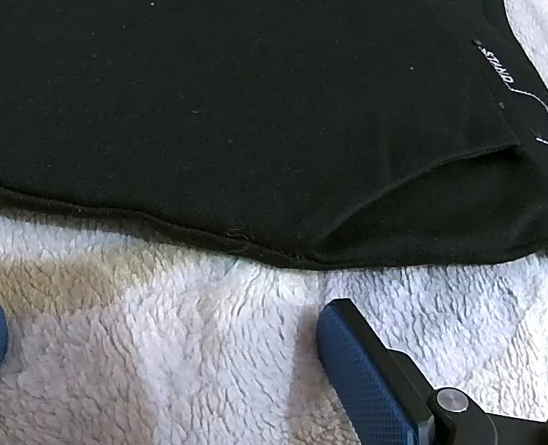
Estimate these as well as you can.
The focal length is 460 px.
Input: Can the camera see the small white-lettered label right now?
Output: yep
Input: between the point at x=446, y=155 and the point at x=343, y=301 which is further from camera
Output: It would be the point at x=446, y=155.
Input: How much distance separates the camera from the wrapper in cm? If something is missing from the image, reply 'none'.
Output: none
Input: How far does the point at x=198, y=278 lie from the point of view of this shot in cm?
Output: 11.4 centimeters.
